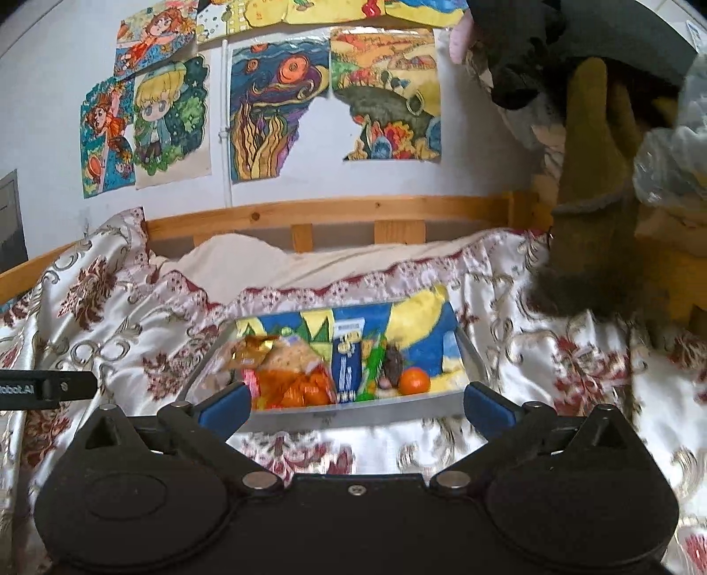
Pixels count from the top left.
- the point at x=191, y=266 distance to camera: 66.2 centimeters
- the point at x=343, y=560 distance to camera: 3.8 centimeters
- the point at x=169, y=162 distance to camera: 73.3 centimeters
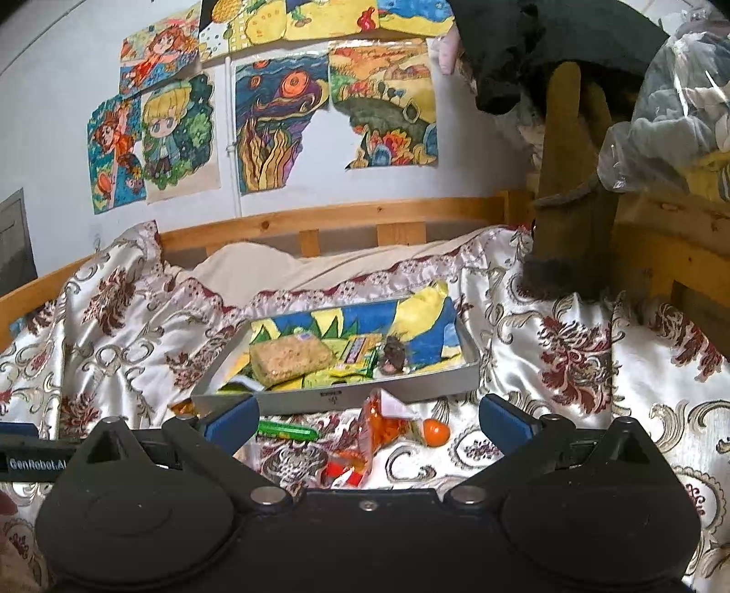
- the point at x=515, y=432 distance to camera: 9.4 centimeters
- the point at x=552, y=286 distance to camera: 46.0 centimeters
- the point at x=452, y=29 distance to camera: 50.3 centimeters
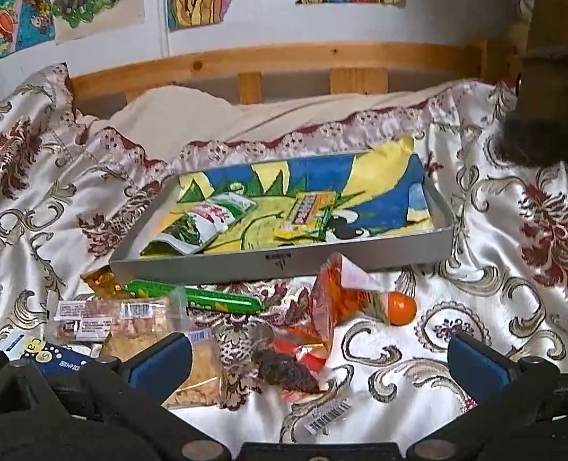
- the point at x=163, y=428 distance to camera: 6.1 centimeters
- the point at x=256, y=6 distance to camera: 76.8 centimeters
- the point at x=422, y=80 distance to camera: 76.0 centimeters
